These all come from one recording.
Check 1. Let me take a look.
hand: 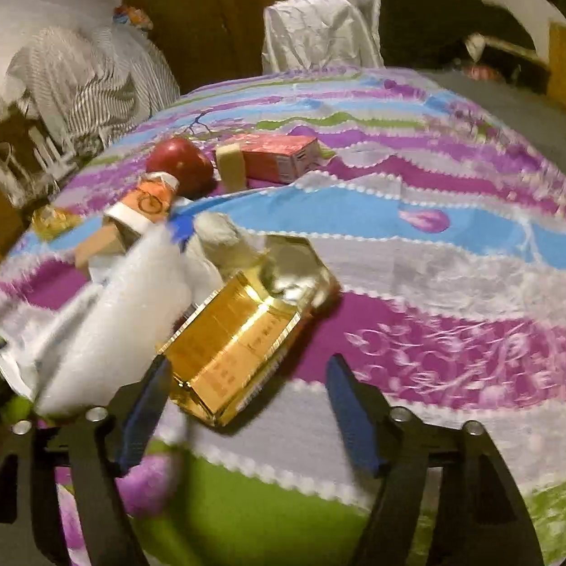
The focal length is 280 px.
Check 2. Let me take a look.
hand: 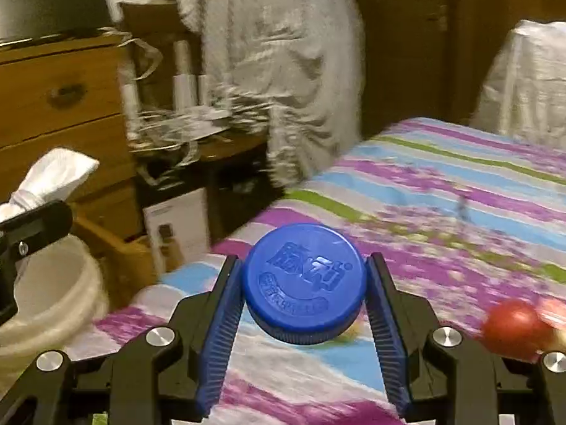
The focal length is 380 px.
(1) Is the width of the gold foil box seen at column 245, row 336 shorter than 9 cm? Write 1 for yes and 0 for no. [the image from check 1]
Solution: 1
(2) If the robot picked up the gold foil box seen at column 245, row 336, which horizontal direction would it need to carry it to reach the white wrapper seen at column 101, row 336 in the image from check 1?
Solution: Left
